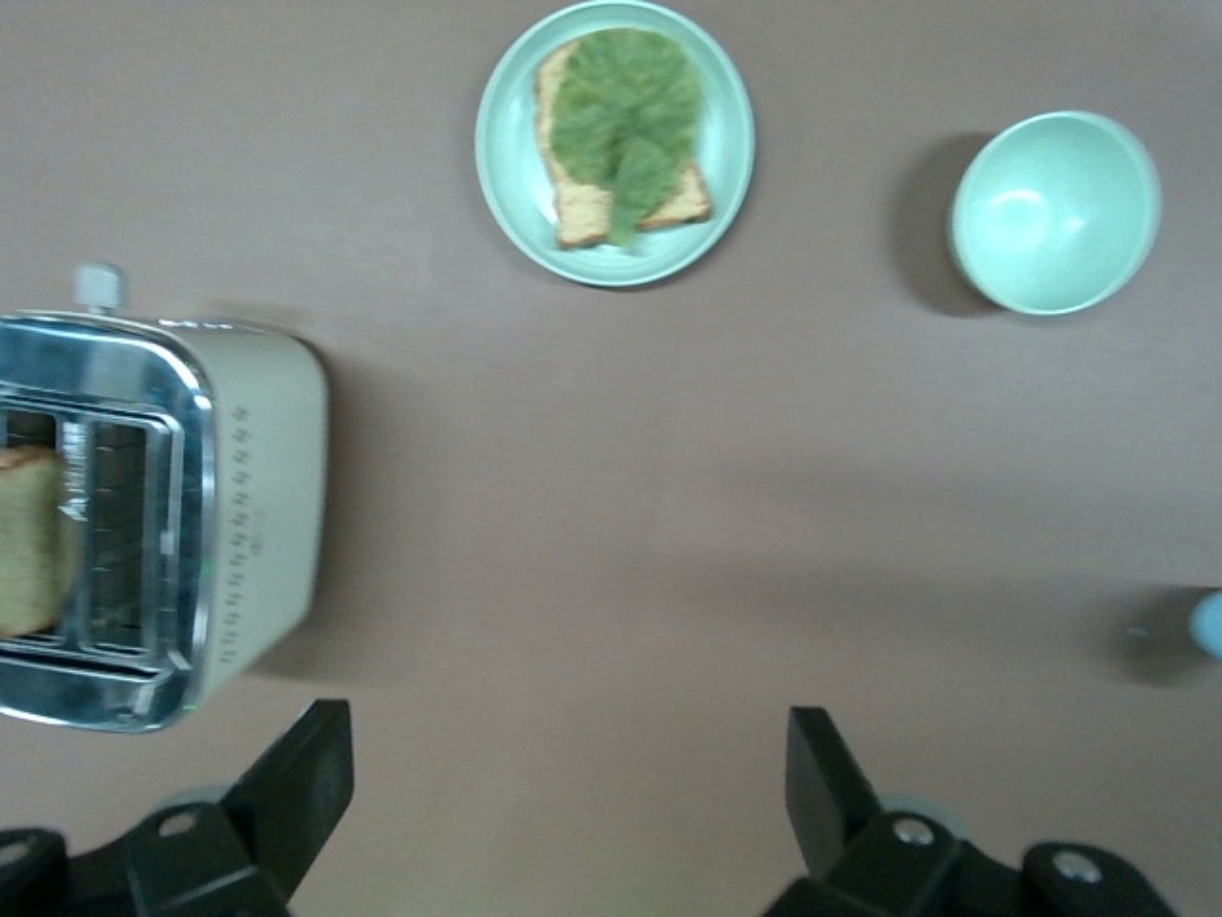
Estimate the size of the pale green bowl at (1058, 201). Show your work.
True size: about 13.7 cm
Edge pixels: (951, 213), (1159, 213)
Size in the image = 1159 - 951 = 208 px
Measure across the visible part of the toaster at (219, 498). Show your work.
True size: about 17.3 cm
Edge pixels: (63, 498), (323, 498)
Size in the image = 323 - 63 = 260 px
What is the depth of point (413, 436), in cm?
59.8
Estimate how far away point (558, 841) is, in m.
0.652
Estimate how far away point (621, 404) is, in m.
0.590
